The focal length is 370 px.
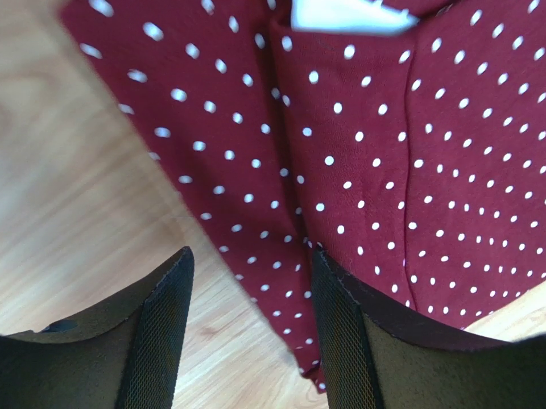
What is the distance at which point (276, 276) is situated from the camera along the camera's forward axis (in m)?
0.17

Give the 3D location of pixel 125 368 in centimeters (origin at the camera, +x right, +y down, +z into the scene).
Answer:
(-2.8, 3.1, 6.7)

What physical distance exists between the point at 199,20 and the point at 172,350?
0.10 meters

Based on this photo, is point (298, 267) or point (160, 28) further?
point (298, 267)

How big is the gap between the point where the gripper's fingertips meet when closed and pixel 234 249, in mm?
9

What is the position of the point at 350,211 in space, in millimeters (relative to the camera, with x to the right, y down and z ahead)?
(31, 3, 153)

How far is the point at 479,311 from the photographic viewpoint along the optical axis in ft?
0.72

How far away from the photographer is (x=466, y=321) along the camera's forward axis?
21.9 centimetres

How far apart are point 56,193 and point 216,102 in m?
0.06

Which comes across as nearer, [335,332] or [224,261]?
[335,332]

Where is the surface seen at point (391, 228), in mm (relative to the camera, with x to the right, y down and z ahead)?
(53, 11, 171)

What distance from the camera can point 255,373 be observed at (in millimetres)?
200

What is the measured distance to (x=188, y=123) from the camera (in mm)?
122

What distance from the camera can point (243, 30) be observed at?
117 mm

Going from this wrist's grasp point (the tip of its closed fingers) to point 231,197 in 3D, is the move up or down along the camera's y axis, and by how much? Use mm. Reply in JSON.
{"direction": "up", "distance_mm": 23}

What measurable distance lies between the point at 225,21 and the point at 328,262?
8.4 centimetres

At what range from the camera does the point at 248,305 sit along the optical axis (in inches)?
6.98

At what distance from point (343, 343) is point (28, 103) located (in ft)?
0.38

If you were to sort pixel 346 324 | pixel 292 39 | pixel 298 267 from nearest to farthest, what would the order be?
1. pixel 346 324
2. pixel 292 39
3. pixel 298 267

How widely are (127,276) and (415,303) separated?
147 mm

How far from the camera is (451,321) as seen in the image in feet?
0.70

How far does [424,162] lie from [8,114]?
0.15m

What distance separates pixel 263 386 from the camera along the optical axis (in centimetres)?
20.7

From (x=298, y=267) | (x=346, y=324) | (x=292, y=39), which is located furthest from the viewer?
(x=298, y=267)

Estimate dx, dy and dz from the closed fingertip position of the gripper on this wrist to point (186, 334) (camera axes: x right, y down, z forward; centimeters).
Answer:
(-3.2, 4.1, 2.2)

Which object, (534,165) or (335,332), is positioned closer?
(335,332)

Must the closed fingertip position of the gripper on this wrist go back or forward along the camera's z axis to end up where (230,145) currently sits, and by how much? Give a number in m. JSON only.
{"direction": "back", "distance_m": 0.018}
